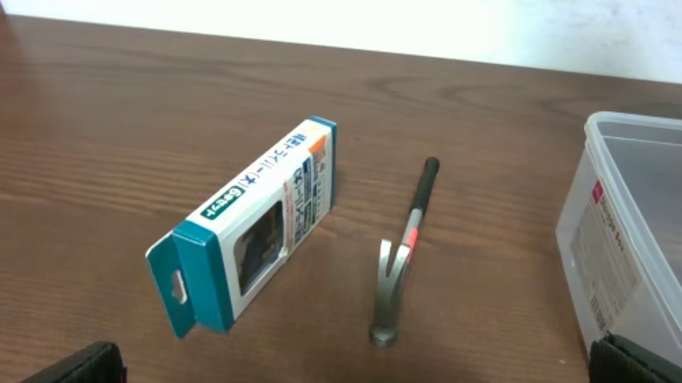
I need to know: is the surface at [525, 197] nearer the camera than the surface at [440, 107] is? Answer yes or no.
Yes.

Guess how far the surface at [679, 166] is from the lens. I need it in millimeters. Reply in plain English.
From the viewpoint of this photo, the surface at [679, 166] is 283 mm away.

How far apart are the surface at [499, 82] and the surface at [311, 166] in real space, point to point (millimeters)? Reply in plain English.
distance from the surface at [499, 82] to the surface at [311, 166] is roughly 354 mm

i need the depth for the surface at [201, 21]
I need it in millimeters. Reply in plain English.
The distance from the camera to the surface at [201, 21] is 617 mm.

